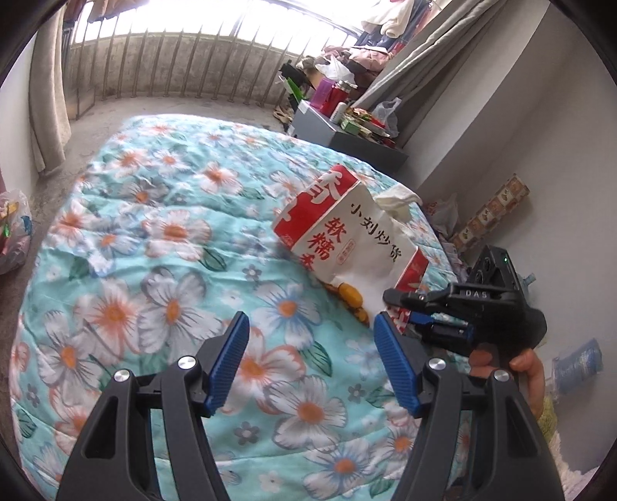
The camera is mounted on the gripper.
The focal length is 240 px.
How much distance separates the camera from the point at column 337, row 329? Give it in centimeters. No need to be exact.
around 21 cm
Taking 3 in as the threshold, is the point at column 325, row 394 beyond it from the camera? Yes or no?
yes
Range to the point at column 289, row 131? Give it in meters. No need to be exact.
around 1.12 m
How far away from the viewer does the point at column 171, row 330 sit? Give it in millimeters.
around 143 mm
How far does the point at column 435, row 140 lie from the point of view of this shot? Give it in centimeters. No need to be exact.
around 110 cm
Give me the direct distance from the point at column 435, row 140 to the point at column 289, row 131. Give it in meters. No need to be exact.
around 0.83 m
